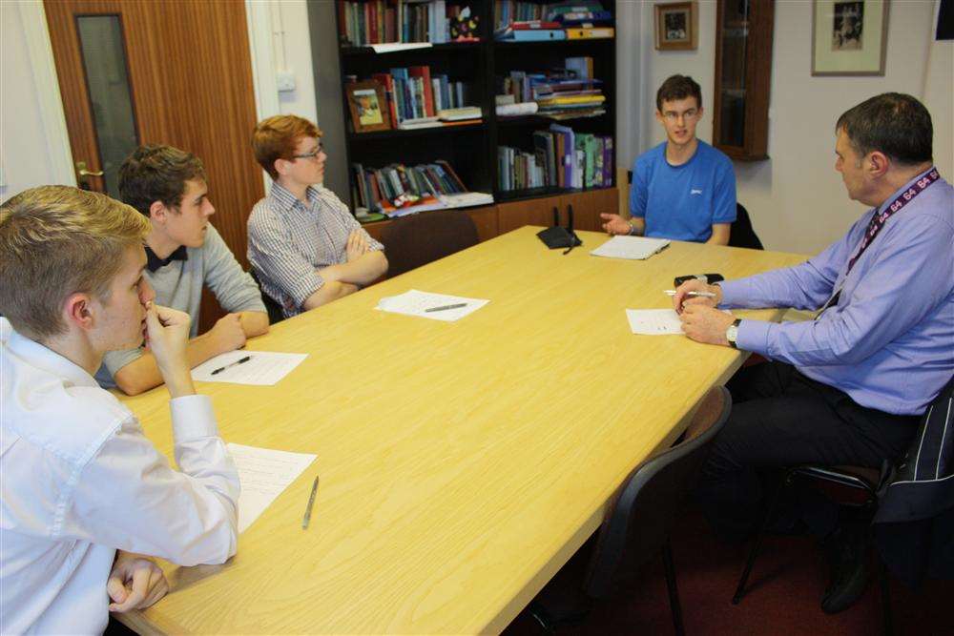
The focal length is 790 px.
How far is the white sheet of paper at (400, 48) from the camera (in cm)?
398.2
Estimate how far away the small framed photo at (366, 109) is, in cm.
411.7
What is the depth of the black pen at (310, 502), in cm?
141.0
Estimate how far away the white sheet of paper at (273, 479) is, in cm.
153.7
